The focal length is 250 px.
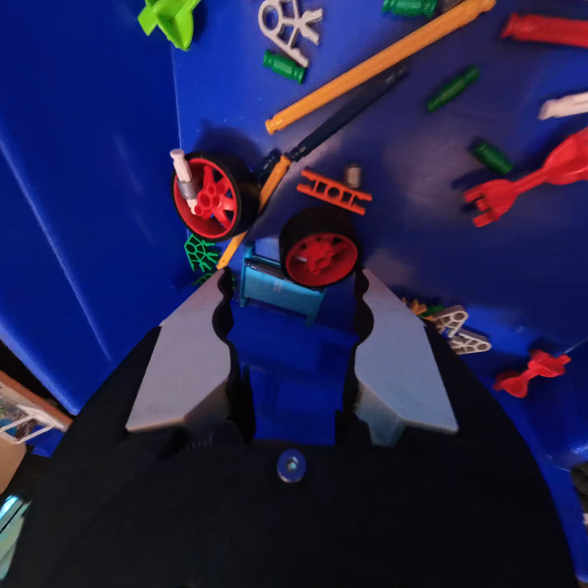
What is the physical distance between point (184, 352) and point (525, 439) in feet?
0.714

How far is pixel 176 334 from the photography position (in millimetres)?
86

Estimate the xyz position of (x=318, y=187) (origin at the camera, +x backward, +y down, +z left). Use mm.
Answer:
(-129, -56, -13)

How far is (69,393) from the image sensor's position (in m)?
0.118

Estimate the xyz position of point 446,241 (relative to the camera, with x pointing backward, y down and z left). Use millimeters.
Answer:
(-134, -28, -83)

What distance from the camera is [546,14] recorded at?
8.2 cm

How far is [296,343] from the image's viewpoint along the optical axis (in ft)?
0.588

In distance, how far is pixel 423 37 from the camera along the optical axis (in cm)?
8.6

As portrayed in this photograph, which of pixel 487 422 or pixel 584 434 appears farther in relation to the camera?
pixel 584 434

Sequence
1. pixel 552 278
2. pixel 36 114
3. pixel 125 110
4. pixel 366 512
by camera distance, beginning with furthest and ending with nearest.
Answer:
1. pixel 552 278
2. pixel 125 110
3. pixel 36 114
4. pixel 366 512

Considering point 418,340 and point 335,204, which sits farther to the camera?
point 335,204

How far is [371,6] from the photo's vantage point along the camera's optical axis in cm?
8.9

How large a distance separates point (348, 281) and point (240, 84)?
0.117 m

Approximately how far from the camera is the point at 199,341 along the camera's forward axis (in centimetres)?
8.3

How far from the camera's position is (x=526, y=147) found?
0.339 ft

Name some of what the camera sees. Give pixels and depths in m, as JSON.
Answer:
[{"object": "red-hubbed wheel", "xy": [319, 248], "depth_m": 0.129}, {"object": "blue bin", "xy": [79, 190], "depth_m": 0.093}]

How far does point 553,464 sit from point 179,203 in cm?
27.4

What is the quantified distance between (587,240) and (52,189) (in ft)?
0.747
